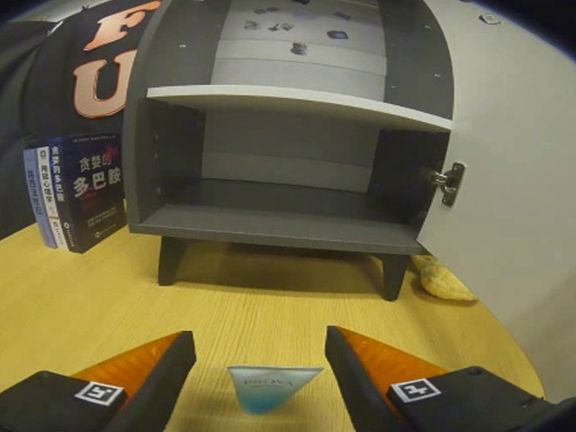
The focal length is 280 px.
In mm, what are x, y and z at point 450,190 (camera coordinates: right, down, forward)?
(205, -41, 309)

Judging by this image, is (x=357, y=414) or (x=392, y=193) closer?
(x=357, y=414)

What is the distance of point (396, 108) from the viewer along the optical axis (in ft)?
1.040

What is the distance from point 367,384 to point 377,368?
0.014 metres

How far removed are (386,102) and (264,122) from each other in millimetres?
265

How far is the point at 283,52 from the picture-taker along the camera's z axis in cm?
49.2

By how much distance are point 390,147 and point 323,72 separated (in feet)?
0.741

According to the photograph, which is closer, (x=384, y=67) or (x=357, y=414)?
(x=357, y=414)

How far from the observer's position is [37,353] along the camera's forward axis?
0.177m

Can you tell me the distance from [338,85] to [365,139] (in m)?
0.148

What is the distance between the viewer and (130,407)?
58 mm

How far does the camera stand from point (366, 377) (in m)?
0.089

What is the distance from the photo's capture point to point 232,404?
185mm

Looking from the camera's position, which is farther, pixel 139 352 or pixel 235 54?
pixel 235 54

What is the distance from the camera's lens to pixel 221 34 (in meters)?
0.462

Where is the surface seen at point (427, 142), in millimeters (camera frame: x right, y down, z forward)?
(222, -137, 389)

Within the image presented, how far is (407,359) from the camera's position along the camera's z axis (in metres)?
0.099
